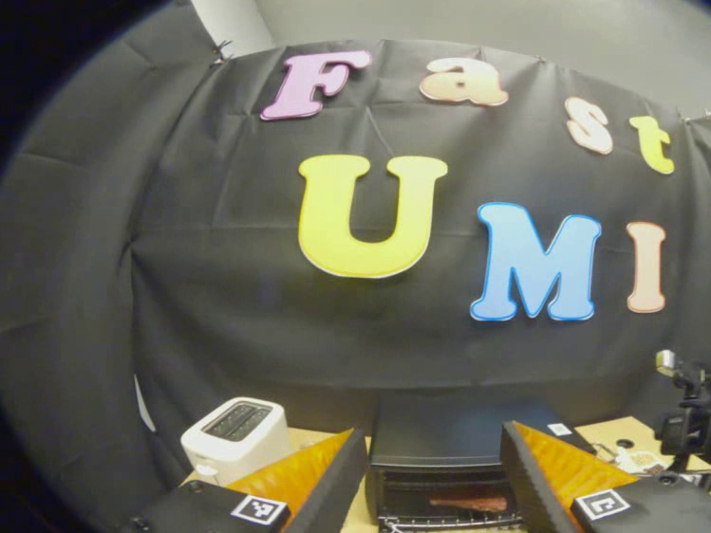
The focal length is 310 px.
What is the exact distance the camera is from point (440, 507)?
31.8 cm

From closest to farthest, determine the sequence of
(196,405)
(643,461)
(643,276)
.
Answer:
(643,461) < (643,276) < (196,405)

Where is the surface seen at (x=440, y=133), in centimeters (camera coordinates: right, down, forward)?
(19.3, -38.9, 68.1)

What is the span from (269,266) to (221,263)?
5.30 inches

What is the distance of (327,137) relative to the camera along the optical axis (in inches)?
28.10

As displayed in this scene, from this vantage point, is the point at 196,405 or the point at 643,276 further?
the point at 196,405

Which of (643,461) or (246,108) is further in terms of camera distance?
(246,108)

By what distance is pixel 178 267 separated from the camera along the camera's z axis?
2.391 feet

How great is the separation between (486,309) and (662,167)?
88.2 cm

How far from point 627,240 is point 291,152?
96.5 centimetres

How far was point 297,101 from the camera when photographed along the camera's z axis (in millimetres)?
748

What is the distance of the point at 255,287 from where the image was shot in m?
0.71

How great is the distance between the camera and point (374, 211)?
700 mm

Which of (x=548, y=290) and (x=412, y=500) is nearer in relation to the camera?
(x=412, y=500)

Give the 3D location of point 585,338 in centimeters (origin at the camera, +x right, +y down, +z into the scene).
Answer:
(60.1, 20.8, 61.4)

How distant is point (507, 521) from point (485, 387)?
414 millimetres

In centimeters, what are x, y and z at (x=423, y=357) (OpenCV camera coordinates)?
(15.7, 24.5, 67.8)

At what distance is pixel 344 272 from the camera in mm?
691

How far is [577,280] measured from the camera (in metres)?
0.62

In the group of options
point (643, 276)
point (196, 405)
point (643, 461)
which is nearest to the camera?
point (643, 461)

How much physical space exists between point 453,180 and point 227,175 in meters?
0.58

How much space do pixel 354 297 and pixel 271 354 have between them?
27.1cm

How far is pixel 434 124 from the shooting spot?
0.68m
